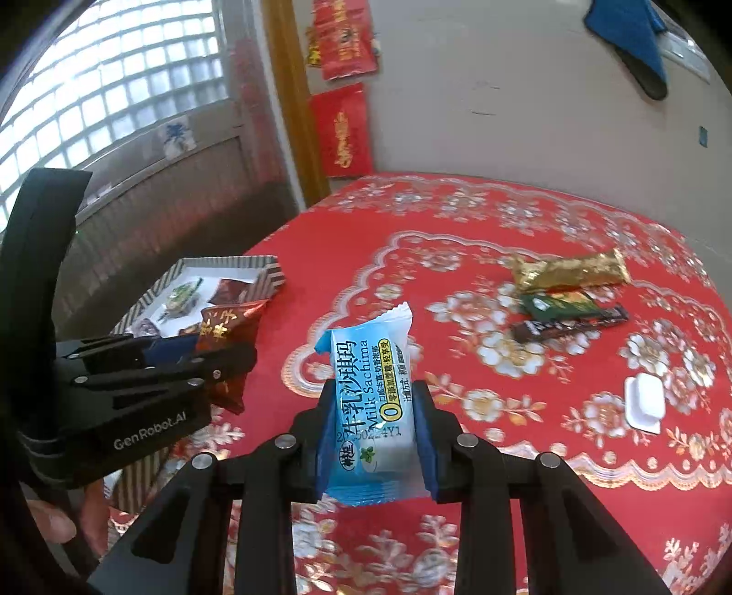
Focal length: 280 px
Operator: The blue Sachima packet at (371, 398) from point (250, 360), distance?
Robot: They're about 89 millimetres apart.
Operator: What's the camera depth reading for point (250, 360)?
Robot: Roughly 156 millimetres from the viewpoint.
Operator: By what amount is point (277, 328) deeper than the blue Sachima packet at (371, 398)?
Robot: Point (277, 328) is 176 millimetres farther back.
